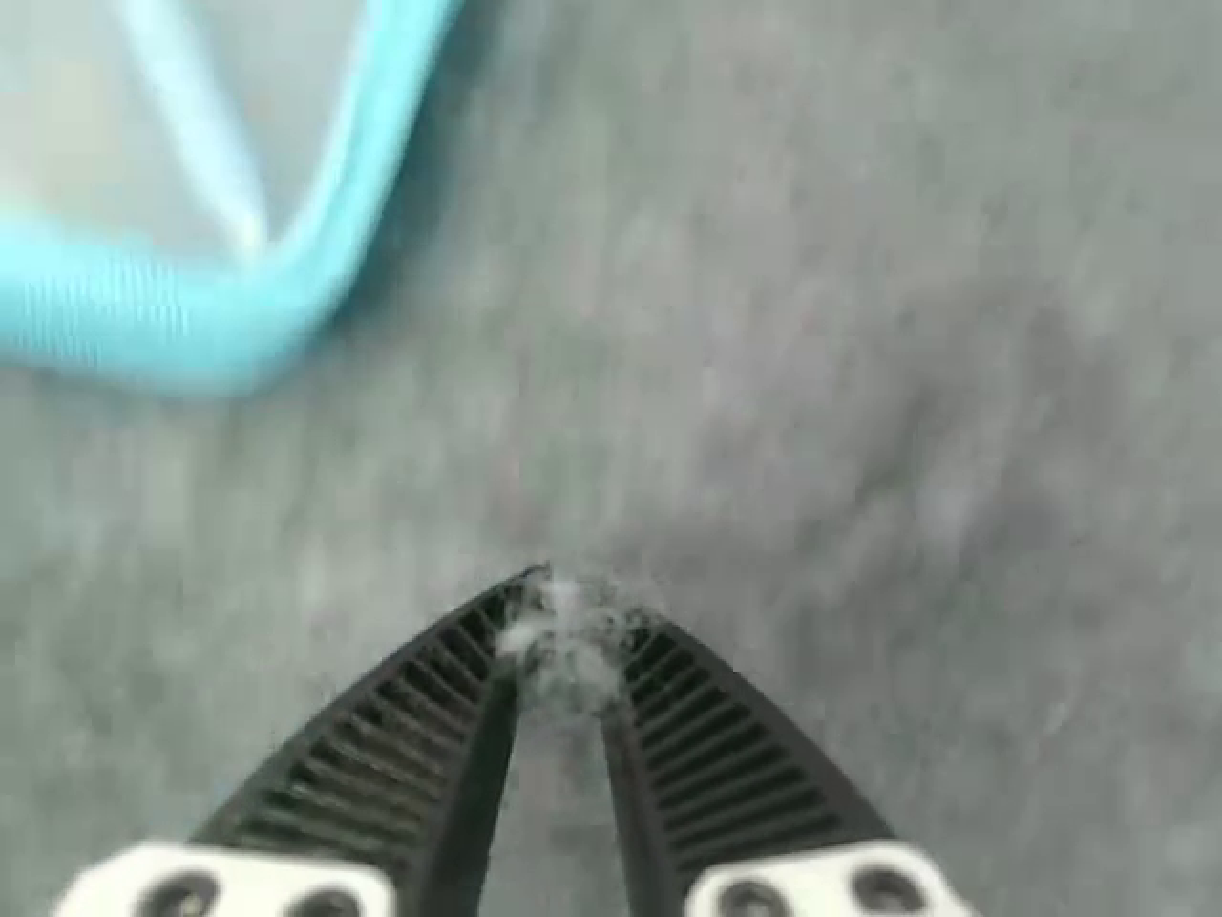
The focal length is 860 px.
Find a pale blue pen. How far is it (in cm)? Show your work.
Pixel: (201, 119)
Edges: (171, 134), (234, 107)
Apparent span = √((234 - 171)² + (134 - 107)²) = 69 px
True span ≈ 1.3 cm
Distance = focal length × true span / apparent span = 860 × 1.3 / 69 = 16.2 cm
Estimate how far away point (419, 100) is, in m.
0.173
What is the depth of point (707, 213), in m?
0.175
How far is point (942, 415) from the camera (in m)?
0.169
